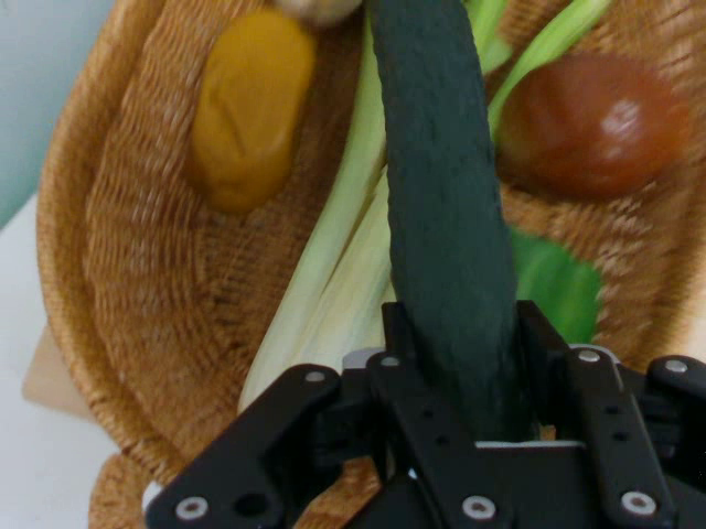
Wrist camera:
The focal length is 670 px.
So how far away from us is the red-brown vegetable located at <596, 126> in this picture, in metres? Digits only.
0.28
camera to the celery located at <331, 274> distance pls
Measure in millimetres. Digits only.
298
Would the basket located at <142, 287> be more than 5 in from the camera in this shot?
yes
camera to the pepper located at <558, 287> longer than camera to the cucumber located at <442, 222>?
yes
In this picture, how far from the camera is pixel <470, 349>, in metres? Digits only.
0.17
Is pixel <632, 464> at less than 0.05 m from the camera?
no
